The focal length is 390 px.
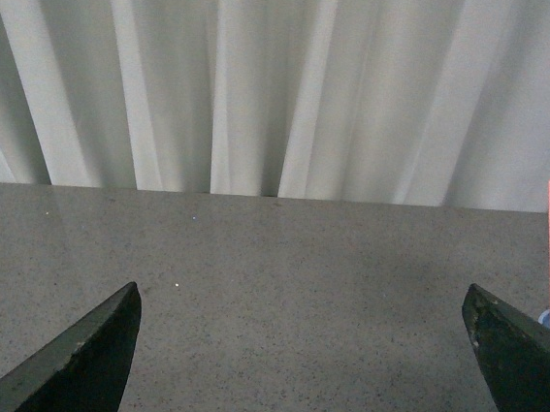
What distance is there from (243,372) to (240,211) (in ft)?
1.015

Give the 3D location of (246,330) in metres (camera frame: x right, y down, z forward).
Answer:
(-0.031, 0.138, 0.425)

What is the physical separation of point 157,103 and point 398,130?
0.378 m

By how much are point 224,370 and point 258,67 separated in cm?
40.8

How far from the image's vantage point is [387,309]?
0.462 meters

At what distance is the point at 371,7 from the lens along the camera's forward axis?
20.67 inches

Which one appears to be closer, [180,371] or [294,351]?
[180,371]

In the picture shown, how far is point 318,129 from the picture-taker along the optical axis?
0.614m

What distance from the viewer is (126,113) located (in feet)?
1.988

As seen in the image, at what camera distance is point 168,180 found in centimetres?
67.5

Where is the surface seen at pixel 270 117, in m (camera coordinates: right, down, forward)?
(-0.008, -0.141, 0.625)

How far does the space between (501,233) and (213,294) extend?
1.522 feet

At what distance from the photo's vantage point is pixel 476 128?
2.016 feet

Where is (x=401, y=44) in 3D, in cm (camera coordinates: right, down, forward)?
(17.6, -22.6, 54.9)

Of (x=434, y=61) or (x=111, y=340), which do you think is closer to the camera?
(x=111, y=340)

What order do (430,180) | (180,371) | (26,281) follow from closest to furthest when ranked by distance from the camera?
1. (180,371)
2. (26,281)
3. (430,180)

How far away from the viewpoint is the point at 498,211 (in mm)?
678

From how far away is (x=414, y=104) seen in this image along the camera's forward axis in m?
0.595

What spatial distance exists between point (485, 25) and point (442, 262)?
0.319 metres

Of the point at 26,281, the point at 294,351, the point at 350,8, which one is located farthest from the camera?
the point at 350,8

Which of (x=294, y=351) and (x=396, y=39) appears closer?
(x=294, y=351)

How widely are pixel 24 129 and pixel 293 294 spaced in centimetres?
55.3

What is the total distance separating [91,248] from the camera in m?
0.538
